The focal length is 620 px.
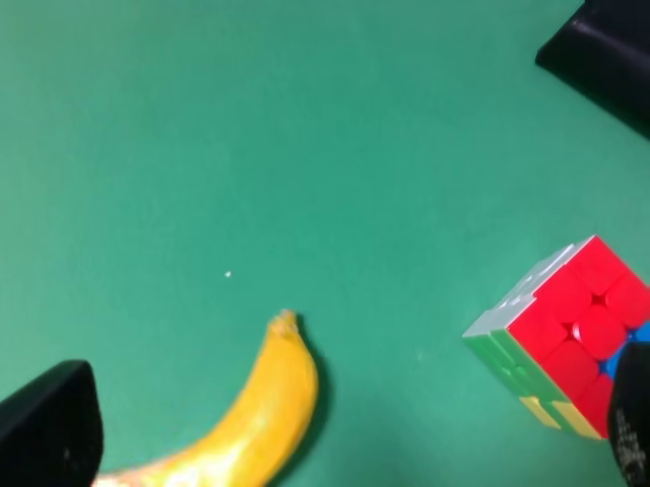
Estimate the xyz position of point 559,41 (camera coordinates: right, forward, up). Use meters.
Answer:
(0.113, 0.299, 0.095)

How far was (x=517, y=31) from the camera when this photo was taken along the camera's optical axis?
310mm

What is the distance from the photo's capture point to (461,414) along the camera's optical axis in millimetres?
250

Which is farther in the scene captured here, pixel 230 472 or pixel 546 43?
pixel 546 43

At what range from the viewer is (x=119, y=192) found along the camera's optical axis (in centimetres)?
27.3

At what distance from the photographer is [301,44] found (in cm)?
30.1

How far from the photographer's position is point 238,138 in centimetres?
28.4

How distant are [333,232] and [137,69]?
0.121m

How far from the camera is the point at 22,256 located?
0.262 meters

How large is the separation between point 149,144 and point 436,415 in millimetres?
171

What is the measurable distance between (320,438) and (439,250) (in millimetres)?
94

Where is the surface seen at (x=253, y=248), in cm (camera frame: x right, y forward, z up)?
(-3.1, 26.8, -0.4)

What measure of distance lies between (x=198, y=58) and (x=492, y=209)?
0.154 meters

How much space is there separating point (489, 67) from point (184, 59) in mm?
147

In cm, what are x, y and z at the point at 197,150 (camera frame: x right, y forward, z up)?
(-5.8, 28.1, 4.0)

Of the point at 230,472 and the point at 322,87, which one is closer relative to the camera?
the point at 230,472

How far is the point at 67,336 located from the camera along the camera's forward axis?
0.253m

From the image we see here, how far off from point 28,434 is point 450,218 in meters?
0.218

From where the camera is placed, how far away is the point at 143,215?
0.270 metres

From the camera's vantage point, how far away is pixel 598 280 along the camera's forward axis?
204mm
